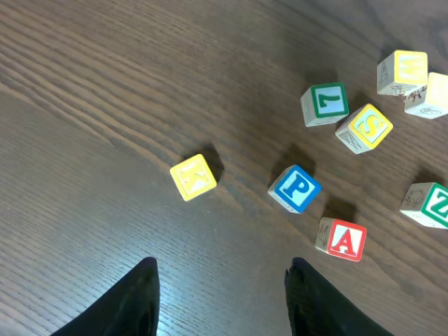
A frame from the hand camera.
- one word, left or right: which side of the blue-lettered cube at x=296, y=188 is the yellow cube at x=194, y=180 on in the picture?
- Left.
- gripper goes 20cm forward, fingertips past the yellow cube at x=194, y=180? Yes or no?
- Yes.
